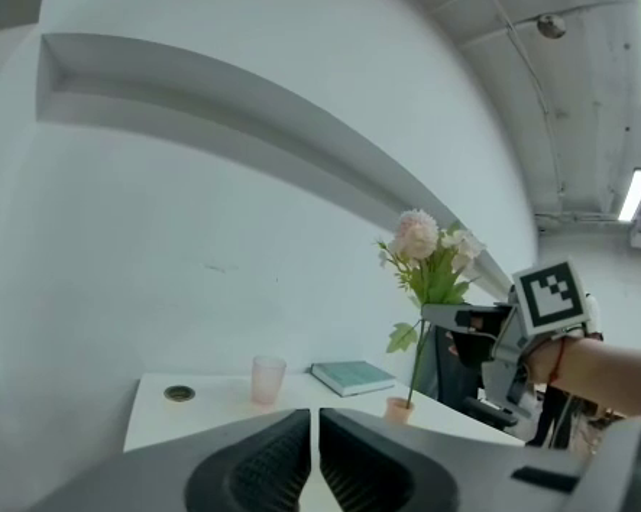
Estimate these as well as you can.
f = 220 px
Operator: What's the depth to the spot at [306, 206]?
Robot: Measured from the camera, the spot at [306, 206] is 688 millimetres away.
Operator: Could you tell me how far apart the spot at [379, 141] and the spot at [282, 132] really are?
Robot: Measured point to point, the spot at [379, 141] and the spot at [282, 132] are 295 millimetres apart.
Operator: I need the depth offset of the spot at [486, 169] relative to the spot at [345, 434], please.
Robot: The additional distance from the camera to the spot at [486, 169], beyond the spot at [345, 434], is 1213 millimetres.
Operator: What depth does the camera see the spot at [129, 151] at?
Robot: In this image, the depth of the spot at [129, 151] is roughly 420 millimetres.
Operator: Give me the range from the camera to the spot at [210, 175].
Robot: By my estimate, the spot at [210, 175] is 533 millimetres from the camera.
